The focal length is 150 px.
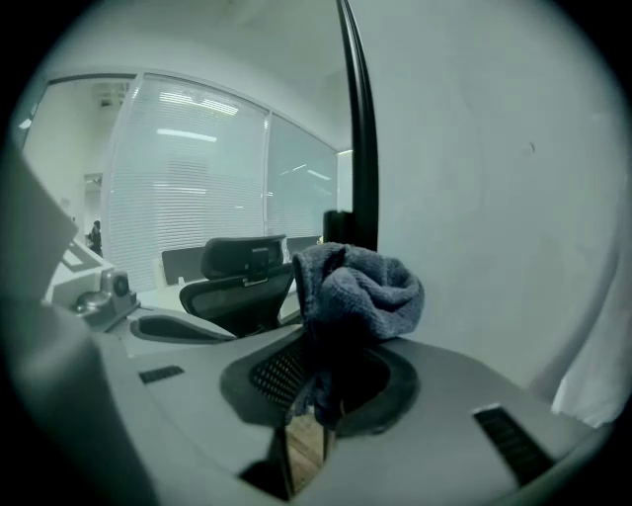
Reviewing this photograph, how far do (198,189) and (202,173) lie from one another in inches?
5.06

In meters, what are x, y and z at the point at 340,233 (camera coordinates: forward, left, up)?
(0.111, -0.014, 0.016)

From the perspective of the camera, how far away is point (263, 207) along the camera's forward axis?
4.325 ft

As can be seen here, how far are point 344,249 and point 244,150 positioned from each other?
1515mm

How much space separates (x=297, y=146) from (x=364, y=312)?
1943 mm

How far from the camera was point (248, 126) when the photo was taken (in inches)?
40.67

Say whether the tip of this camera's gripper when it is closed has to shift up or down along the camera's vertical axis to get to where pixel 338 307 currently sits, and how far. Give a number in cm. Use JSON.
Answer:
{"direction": "up", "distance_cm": 2.7}

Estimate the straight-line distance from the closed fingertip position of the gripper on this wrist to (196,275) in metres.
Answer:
1.252

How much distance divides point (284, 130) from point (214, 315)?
1.800m

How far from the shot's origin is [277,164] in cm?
135.6

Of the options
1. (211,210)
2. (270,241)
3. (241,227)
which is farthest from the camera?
(241,227)

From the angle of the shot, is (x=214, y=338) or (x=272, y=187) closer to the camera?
(x=214, y=338)

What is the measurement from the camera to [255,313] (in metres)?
0.661

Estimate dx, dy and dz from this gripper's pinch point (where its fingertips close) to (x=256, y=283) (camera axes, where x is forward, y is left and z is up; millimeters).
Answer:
(428, 243, -56)

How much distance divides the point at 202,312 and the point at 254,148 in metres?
1.392

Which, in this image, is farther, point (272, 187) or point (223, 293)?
point (272, 187)

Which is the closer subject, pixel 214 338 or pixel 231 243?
pixel 214 338

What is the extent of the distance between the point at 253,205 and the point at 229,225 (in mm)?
288

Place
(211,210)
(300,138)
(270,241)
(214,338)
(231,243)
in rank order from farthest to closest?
(300,138), (211,210), (270,241), (231,243), (214,338)

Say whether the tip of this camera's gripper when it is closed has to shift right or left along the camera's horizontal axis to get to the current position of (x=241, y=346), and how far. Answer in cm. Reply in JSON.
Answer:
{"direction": "left", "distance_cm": 3.5}

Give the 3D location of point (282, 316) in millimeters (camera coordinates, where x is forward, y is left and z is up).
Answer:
(1641, 459, -729)

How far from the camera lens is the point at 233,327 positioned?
0.603 m

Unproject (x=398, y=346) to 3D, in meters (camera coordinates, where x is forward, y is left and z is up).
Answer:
(0.063, -0.038, -0.046)

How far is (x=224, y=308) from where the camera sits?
51.0cm

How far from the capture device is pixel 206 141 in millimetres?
823

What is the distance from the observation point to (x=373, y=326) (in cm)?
6.5

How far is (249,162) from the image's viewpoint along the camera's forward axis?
1136mm
